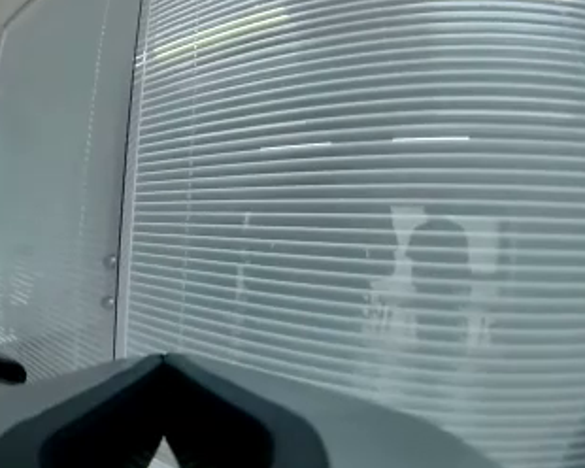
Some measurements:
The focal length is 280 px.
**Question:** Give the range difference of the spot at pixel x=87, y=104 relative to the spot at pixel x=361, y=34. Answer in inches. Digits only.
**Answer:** 5.2

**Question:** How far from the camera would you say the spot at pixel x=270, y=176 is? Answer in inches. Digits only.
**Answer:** 19.7

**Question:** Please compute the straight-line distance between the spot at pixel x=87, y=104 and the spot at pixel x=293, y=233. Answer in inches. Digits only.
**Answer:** 26.3

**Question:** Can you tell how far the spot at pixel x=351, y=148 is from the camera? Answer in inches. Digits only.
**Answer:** 18.7

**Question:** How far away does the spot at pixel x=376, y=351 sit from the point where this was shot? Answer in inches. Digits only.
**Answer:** 18.2

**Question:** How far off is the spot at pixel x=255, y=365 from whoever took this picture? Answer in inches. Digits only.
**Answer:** 19.6

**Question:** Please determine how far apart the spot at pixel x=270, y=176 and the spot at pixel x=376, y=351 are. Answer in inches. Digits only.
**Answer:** 13.2

